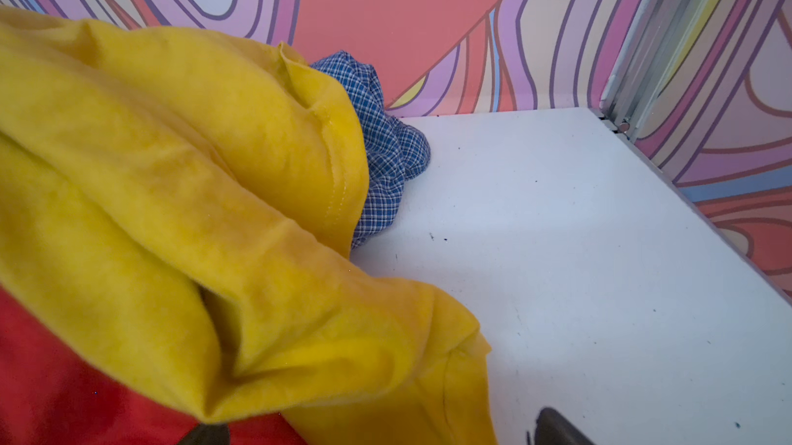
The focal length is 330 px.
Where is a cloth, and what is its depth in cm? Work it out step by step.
Position in the image: (396, 145)
Endpoints: (360, 63), (395, 216)
Size in the image = sqrt((395 - 360)^2 + (216 - 63)^2) = 157 px
Real size ≈ 13.0 cm
Distance = focal length * real size / size in the image = 330 * 13.0 / 157 = 27.3 cm
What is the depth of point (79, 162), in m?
0.080
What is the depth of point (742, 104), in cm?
28.0
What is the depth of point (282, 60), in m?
0.201
